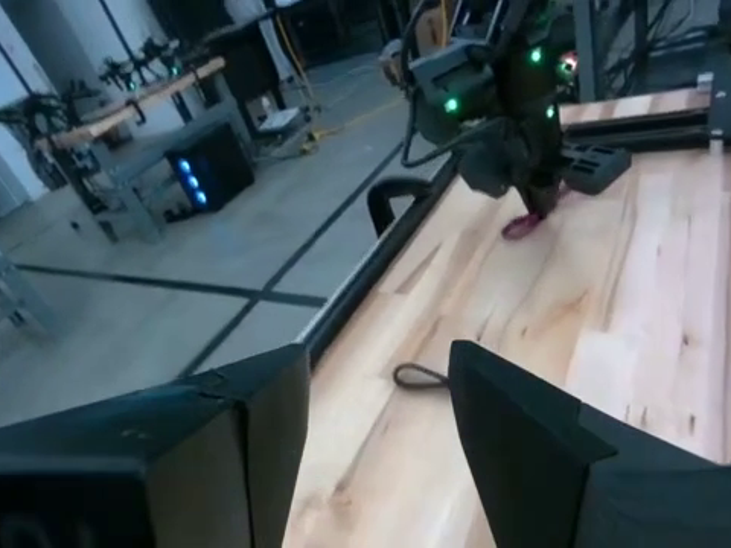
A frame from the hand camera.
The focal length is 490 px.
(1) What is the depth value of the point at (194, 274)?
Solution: 278.6 cm
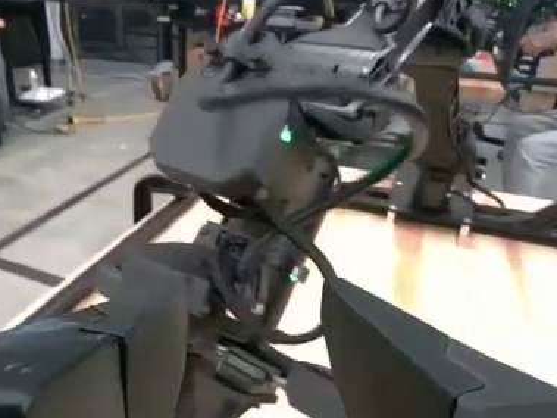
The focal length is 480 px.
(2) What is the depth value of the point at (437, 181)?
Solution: 77.7 cm
